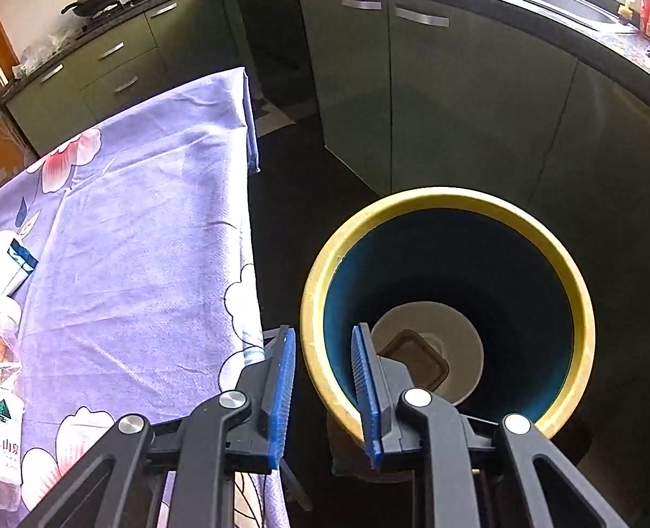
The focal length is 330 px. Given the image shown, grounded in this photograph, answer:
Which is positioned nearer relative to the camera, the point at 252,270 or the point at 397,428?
the point at 397,428

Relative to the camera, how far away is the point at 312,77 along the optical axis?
3.228ft

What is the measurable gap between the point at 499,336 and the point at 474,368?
4.6 centimetres

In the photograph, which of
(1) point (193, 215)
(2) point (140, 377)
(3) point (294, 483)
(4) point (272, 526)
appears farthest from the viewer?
(3) point (294, 483)

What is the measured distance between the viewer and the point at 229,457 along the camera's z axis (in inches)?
2.47

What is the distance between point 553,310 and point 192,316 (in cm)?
28.5

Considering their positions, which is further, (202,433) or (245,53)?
(245,53)

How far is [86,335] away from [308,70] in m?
1.066

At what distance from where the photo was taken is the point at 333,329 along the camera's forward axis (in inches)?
10.40

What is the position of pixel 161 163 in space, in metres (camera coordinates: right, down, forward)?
(-0.159, -0.098, 0.285)

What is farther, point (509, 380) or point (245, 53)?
point (245, 53)

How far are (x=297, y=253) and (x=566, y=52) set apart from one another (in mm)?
915

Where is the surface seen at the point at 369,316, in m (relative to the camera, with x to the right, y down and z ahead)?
(0.049, 0.056, 0.354)

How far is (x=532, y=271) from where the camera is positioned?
0.259 m

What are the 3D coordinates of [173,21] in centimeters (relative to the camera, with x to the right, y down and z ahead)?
(-75.4, -121.0, 119.2)

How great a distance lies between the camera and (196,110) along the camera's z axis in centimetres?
31.4

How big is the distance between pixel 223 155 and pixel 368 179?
87.3 cm

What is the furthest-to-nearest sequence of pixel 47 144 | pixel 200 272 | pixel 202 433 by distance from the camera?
pixel 47 144 → pixel 200 272 → pixel 202 433

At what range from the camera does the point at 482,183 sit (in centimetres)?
60.2

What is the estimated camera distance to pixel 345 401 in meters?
0.199

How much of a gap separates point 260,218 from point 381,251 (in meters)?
0.927

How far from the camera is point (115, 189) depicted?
0.278 meters

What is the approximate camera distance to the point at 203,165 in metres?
0.267
